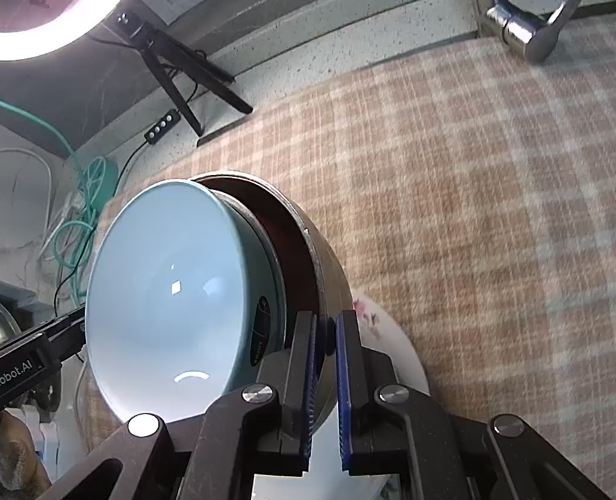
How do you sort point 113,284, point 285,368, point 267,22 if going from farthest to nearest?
1. point 267,22
2. point 113,284
3. point 285,368

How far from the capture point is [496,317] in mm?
227

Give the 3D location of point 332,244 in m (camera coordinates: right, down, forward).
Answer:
(0.020, -0.005, 0.304)

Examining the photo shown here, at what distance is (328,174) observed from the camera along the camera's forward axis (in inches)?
12.77

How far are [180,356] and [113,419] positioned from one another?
13.82 inches

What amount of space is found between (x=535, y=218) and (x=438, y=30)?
0.865 ft

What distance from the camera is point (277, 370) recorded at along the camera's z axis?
9.5cm

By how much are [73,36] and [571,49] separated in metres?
0.507

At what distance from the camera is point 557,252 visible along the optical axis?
21.5 centimetres

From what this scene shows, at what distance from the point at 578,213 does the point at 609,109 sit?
10.3cm

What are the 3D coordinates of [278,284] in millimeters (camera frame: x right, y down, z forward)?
(-10, 12, 130)

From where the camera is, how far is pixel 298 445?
7.2cm

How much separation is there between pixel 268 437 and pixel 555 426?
8.58 inches

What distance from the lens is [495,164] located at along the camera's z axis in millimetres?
253

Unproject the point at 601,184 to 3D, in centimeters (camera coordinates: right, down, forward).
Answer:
(21.8, -4.5, 20.7)

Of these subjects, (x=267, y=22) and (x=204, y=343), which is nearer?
(x=204, y=343)

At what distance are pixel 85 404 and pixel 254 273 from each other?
47.5 cm

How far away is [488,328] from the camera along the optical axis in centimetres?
22.8

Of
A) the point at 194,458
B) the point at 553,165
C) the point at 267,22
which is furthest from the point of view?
the point at 267,22

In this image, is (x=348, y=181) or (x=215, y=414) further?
(x=348, y=181)

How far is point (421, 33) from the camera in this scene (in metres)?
0.364

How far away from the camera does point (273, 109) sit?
38.8 centimetres

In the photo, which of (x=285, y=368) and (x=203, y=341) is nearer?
(x=285, y=368)
